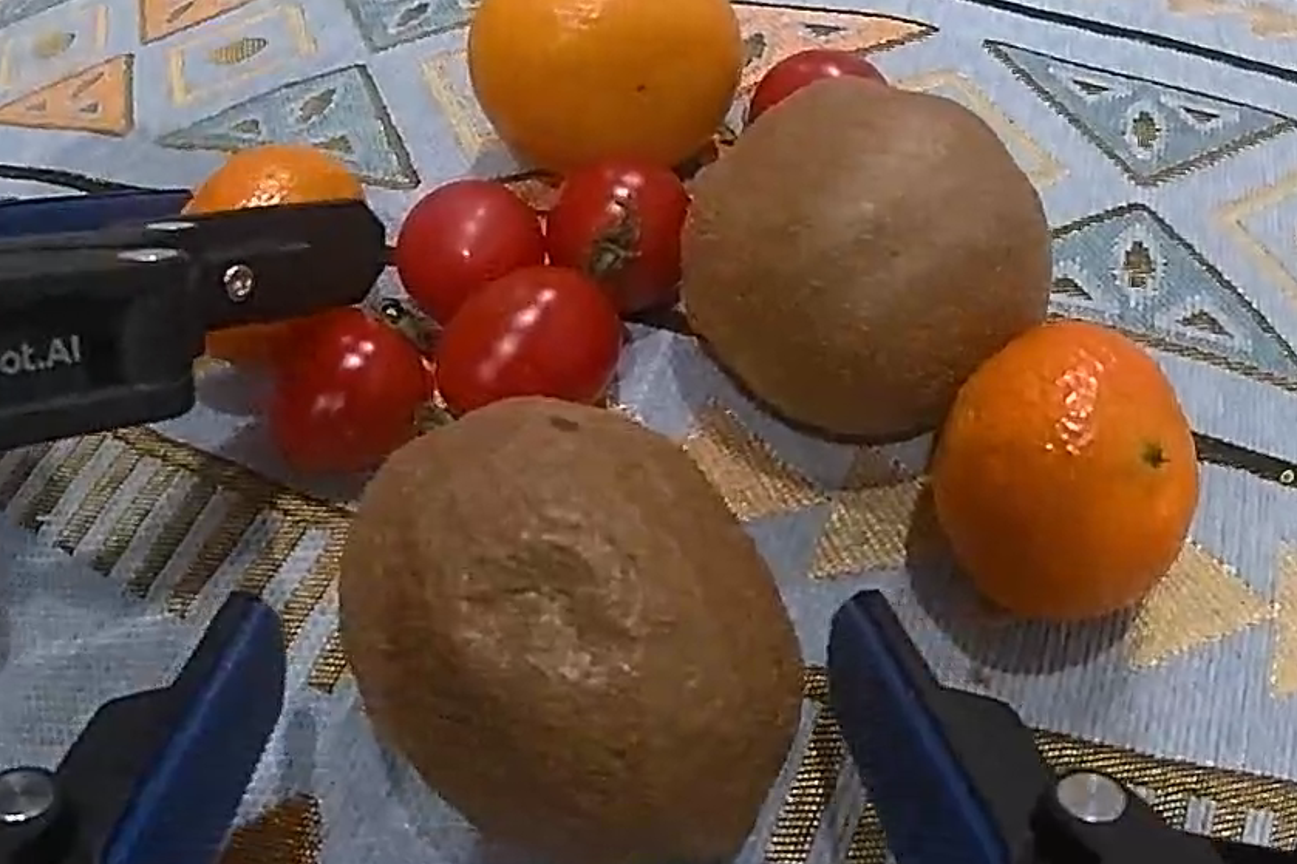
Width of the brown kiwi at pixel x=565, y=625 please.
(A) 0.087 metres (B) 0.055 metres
(B) 0.055 metres
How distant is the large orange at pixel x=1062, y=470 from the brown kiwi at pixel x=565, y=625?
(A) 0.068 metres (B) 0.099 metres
(A) 0.068 metres
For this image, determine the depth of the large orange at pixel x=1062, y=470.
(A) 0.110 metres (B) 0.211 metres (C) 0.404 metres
(A) 0.110 metres
